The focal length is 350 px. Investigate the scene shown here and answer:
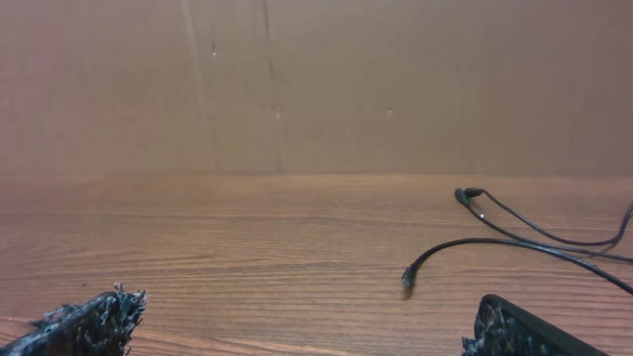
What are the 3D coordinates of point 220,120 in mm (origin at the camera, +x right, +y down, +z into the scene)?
(-175, -104, 633)

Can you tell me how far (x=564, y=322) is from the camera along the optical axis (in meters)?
0.310

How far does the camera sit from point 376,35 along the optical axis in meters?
0.539

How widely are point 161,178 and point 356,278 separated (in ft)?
1.549

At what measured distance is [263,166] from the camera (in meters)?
0.654

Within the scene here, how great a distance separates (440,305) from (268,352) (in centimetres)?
16.7

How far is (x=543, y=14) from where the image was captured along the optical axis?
49.5 cm

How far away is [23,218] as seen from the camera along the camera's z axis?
1.843 feet

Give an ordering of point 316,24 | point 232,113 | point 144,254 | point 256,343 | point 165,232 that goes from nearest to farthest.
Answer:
point 256,343, point 144,254, point 165,232, point 316,24, point 232,113

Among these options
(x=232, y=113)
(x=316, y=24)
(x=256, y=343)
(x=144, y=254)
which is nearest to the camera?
(x=256, y=343)

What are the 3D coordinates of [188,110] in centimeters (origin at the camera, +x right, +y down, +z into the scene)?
(-23.3, -12.2, 63.5)

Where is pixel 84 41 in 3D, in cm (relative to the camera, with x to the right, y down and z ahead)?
(-41.6, -24.5, 61.6)

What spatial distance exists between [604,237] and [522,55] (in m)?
0.271

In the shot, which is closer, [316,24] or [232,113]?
[316,24]

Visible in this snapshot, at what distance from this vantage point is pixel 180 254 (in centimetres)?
44.0

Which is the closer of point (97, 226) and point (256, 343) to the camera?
point (256, 343)

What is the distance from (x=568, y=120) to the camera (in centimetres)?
54.2

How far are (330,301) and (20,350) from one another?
0.314 meters

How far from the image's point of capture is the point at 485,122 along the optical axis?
1.846 feet

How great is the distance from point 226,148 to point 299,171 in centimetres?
14.2

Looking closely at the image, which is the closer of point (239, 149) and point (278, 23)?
point (278, 23)

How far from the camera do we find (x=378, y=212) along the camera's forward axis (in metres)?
0.504

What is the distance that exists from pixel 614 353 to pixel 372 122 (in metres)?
0.412
